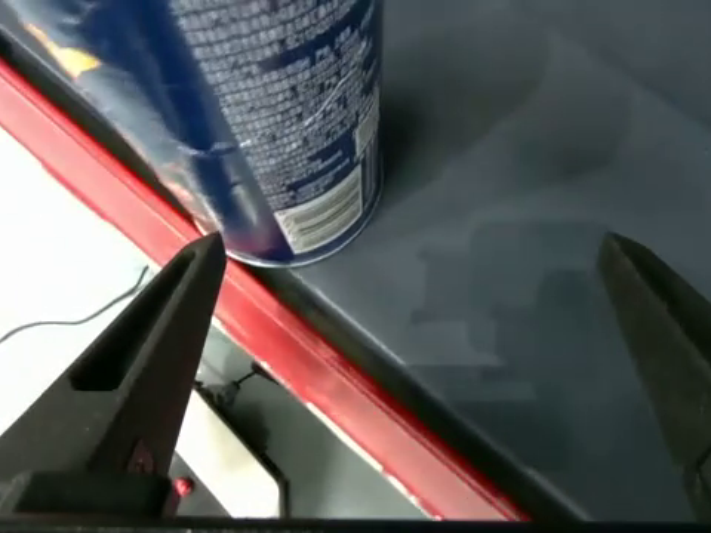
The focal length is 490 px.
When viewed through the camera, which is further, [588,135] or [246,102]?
[588,135]

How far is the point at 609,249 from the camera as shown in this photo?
113mm

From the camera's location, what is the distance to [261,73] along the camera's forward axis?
0.265 ft

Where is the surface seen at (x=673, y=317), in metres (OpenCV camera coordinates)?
(0.060, 0.010, 0.088)

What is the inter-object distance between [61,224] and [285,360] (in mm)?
1165

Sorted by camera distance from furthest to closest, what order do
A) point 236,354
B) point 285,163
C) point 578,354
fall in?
point 236,354
point 578,354
point 285,163

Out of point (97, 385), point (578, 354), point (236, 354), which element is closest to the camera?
point (97, 385)

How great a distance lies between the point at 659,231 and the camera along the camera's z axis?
0.525ft

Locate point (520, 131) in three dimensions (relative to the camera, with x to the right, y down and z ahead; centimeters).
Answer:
(5.9, -4.8, 17.0)

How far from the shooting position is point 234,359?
42.14 inches

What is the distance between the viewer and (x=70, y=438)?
7.1cm

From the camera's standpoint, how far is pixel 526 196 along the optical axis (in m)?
0.164

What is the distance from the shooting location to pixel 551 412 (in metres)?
0.145

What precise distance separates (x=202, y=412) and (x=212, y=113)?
2.935 ft

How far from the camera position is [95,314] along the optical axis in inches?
42.58

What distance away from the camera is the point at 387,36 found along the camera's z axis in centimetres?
18.3

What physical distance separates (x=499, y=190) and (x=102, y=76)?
0.124 m

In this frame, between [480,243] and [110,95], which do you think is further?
[480,243]

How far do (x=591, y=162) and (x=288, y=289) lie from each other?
0.115 meters

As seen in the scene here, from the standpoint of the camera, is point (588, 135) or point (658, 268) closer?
point (658, 268)

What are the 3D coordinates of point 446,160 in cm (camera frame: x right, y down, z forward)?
(3.2, -3.7, 16.8)

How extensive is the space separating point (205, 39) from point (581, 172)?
138 millimetres

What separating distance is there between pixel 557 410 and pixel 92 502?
0.126 m
